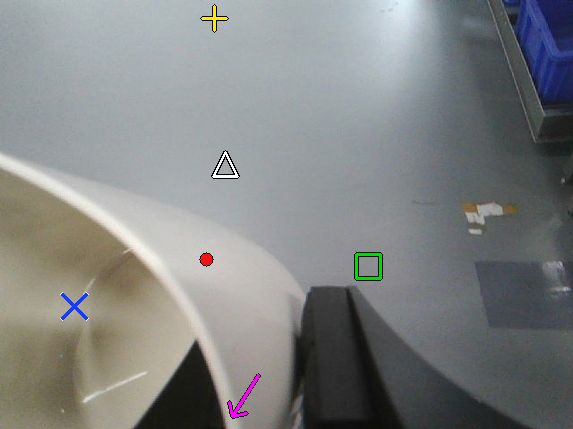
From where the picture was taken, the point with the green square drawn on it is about 1141 millimeters away.
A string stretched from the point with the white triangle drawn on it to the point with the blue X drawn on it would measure 1250 millimeters.
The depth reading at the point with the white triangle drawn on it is 1390 millimeters.
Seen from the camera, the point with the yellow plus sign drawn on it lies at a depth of 1864 millimeters.
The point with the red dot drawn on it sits 91 millimeters from the camera.
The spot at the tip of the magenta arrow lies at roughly 70 millimeters from the camera.
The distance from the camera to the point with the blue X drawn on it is 155 millimeters.
